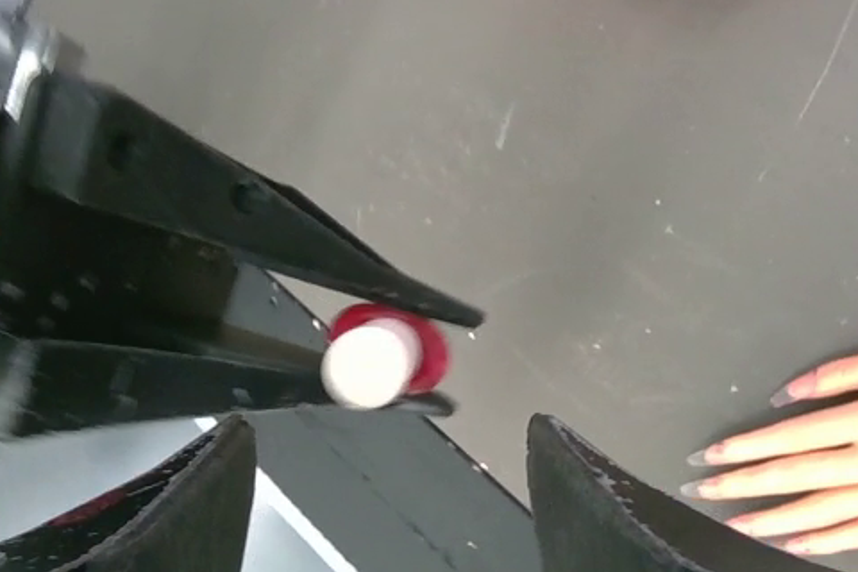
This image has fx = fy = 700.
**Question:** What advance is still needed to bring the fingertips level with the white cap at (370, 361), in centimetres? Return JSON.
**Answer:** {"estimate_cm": 2.1}

